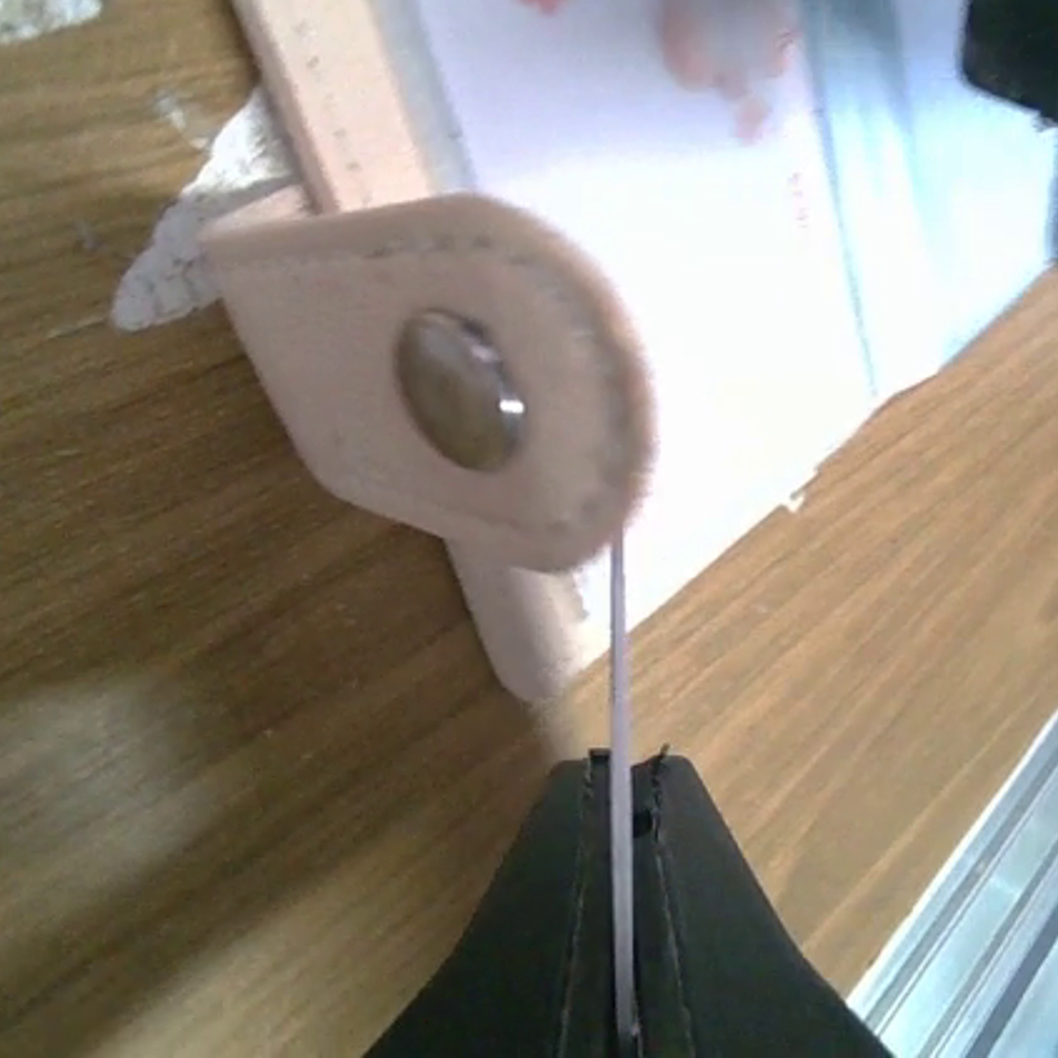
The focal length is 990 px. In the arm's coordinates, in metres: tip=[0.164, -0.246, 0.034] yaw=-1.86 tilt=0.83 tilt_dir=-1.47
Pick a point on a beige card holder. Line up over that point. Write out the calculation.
Beige card holder: at (326, 281)
Spot straight below the gripper: (471, 742)
Gap right in the image ≈ -0.030 m
Gap up in the image ≈ 0.051 m
Image right, in the arm's axes = (cos(yaw), sin(yaw)) = (cos(-1.86), sin(-1.86)) = (-0.285, -0.958)
Image up, in the arm's axes = (-sin(yaw), cos(yaw)) = (0.958, -0.285)
Move = gap right × image right + gap up × image up = -0.030 × (-0.285, -0.958) + 0.051 × (0.958, -0.285) = (0.057, 0.014) m
New position = tip + move = (0.164, -0.246) + (0.057, 0.014) = (0.221, -0.232) m
Distance to move = √(0.057² + 0.014²) = 0.059 m
Already lined up (within 0.02 m)? 0.059 ≥ 0.02, so no
